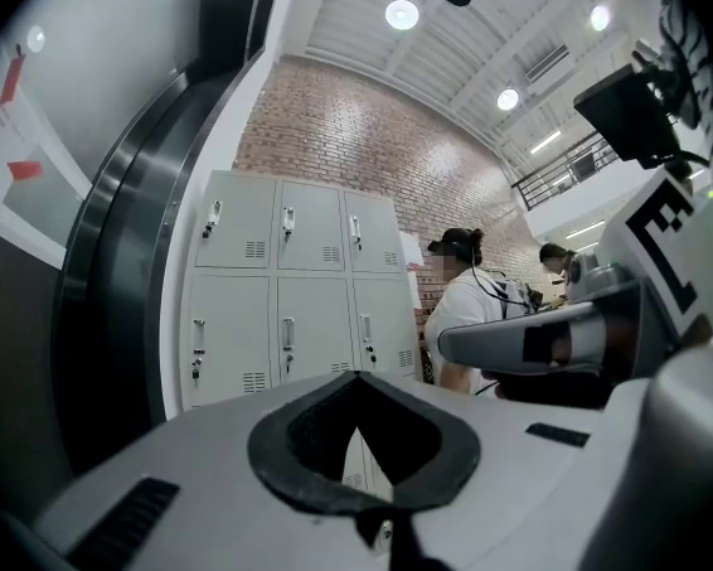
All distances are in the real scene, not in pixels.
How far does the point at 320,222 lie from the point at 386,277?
0.371m

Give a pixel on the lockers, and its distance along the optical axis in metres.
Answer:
[282,291], 0.634 metres

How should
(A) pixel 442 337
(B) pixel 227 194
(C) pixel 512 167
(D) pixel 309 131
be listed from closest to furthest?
(A) pixel 442 337
(B) pixel 227 194
(D) pixel 309 131
(C) pixel 512 167

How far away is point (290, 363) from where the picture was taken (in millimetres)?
583

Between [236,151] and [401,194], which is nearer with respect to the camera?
[236,151]

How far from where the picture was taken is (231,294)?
1.824ft

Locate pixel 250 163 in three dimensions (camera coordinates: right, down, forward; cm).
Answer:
(-74.4, -86.1, 109.3)

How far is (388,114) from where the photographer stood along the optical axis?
2.024 metres

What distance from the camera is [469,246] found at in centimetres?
87.1

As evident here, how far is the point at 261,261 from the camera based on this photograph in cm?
62.6

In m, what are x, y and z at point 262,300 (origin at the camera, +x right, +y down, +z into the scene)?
(-0.315, 0.051, 0.597)

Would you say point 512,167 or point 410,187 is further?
point 512,167

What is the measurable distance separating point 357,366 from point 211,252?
66.3 cm

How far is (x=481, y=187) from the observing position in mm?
2634

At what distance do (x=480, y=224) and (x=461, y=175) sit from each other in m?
0.827

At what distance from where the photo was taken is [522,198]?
356.6 cm

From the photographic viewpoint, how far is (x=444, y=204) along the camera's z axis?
1.941m

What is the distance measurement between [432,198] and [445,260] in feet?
4.254
